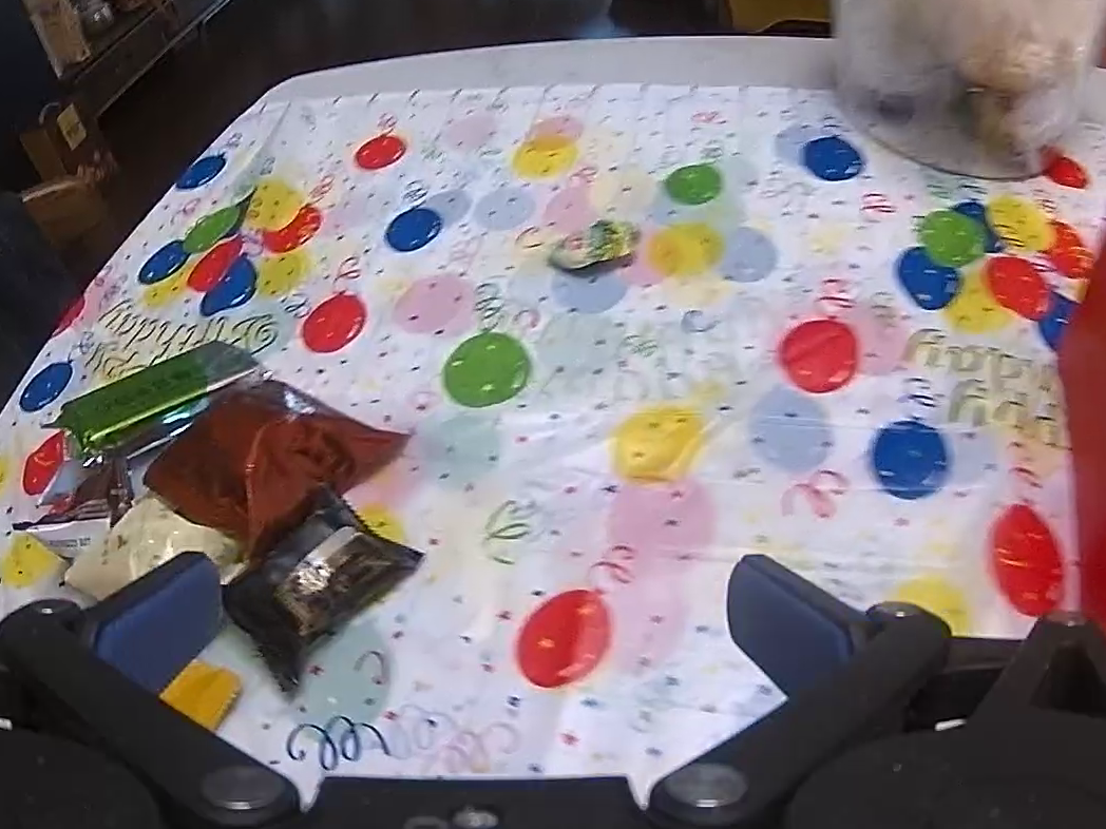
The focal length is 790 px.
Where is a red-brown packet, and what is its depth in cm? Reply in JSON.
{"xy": [244, 470], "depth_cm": 31.5}
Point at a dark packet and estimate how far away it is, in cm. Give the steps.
Pixel: (332, 565)
Opposite edges: (273, 544), (350, 620)
Apparent size = √((350 − 273)² + (620 − 544)²) = 108 px
True size ≈ 4.4 cm
Distance from the camera = focal length × true size ÷ apparent size = 790 × 4.4 ÷ 108 = 32.2 cm
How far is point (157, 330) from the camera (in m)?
0.48
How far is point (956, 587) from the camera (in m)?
0.27
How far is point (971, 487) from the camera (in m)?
0.29
